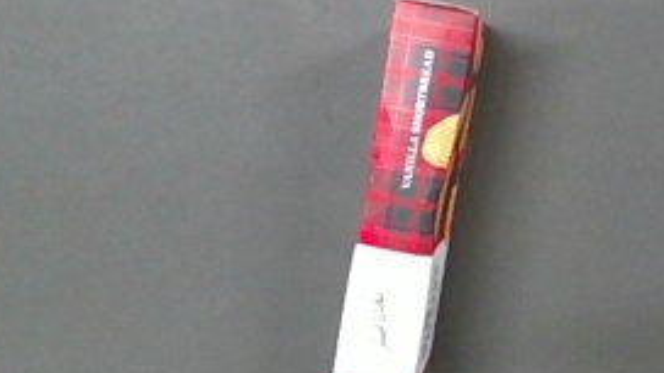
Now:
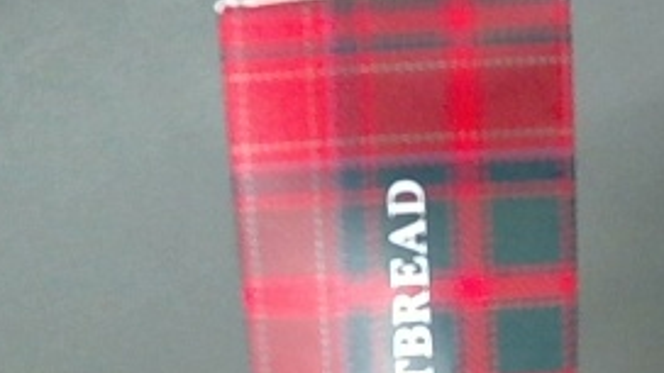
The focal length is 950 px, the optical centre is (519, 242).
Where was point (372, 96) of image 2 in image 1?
moved
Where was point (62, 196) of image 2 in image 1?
[129, 30]
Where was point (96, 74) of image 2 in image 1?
out of view
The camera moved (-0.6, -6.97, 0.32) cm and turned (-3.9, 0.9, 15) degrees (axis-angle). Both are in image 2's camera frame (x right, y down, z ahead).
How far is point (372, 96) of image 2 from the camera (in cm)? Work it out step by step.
In image 1: it moved, so can't triangulate
Depth by eye: about 10.1 cm
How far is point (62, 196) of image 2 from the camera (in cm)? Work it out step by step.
In image 1: (129, 30)
Lens distortion: small
Corrected for the turn = (129, 30) rotated by (3.9, -0.9, -15) degrees = (55, 73)
Disparity in y = 73 - 196 = -123 px
Pixels from centre = 73 - 242 = -169 px
Depth = (focal length * move down - pixels from centre * move ahead) / disparity = (950 * (-6.97) - (-169) * 0.32) / (-123) = (-6621.5 - (-54.08)) / (-123) = -6567.42 / (-123) = 53.4 cm
